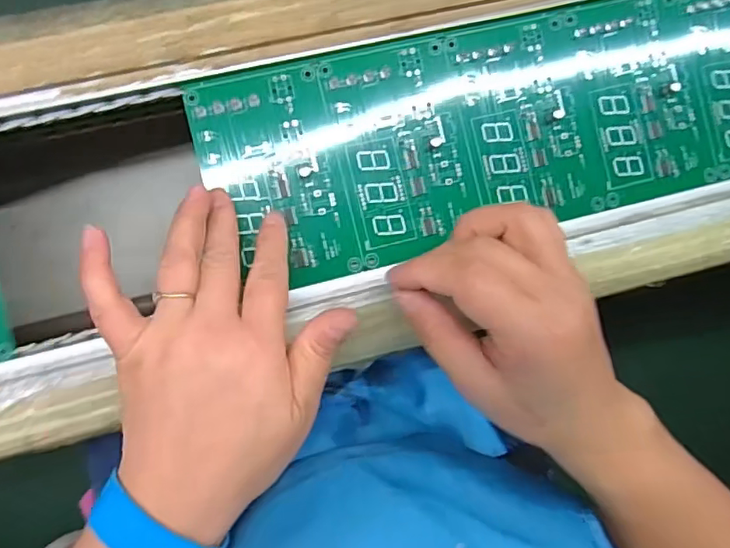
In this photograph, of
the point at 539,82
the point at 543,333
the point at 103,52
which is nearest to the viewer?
the point at 543,333

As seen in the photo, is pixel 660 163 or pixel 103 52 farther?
pixel 660 163

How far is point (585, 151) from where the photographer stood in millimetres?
340

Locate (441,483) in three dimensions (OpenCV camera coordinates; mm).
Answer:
(41, 113, 310)

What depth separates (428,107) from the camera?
32.5cm

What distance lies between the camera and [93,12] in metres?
0.285

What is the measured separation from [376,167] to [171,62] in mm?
124

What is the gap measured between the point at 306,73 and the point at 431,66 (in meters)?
0.073

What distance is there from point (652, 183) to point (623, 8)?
108 millimetres

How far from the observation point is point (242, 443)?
0.789ft

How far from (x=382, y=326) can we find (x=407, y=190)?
0.080 metres

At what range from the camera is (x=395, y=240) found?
0.323 meters

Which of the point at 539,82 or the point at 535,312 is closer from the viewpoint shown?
the point at 535,312

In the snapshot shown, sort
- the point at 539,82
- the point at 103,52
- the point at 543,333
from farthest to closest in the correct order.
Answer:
the point at 539,82 > the point at 103,52 > the point at 543,333

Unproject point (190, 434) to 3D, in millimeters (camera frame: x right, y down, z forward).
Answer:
(-74, 67, 238)

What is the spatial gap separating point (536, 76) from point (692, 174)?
116 mm

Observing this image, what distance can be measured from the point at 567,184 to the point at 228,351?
22.2 centimetres

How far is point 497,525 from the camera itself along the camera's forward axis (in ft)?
0.901

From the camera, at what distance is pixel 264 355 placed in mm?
250

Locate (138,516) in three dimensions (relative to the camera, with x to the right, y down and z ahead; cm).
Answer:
(-9.4, 10.1, 23.5)

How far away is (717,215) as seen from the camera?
0.342 meters

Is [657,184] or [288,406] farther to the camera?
[657,184]

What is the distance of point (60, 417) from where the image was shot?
28.9 centimetres
